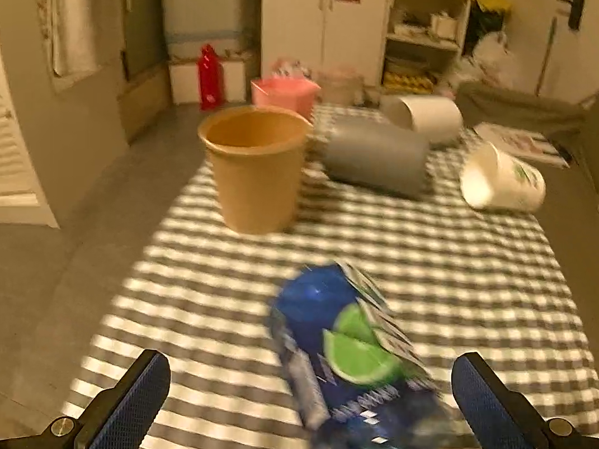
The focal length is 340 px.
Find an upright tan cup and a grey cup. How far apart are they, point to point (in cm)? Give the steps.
Upright tan cup: at (255, 170), depth ≈ 24.4 cm
Grey cup: at (376, 156), depth ≈ 32.1 cm
Offset across the image ≈ 11.0 cm
Depth offset = 32.1 − 24.4 = 7.7 cm
Total distance = √(offset across the image² + depth offset²) = √(11.0² + 7.7²) = 13.4 cm
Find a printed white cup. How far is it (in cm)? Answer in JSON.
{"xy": [501, 179], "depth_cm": 30.0}
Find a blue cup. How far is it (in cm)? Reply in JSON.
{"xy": [350, 366], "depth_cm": 13.7}
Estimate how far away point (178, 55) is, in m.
1.665
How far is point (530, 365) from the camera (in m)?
0.209
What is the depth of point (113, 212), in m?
1.110
